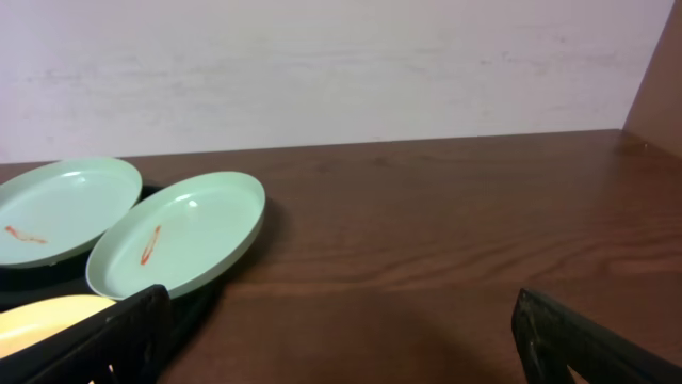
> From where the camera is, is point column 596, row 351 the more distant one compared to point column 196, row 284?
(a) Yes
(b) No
b
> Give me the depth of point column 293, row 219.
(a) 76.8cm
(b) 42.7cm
b
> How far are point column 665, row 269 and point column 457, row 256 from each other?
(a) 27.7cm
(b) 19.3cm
b
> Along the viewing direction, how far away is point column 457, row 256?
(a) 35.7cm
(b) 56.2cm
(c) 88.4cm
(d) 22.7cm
a
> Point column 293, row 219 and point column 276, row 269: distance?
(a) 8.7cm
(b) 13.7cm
a
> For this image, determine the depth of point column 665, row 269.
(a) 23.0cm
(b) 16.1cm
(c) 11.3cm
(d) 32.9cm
d
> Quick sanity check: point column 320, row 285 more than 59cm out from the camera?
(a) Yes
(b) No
b
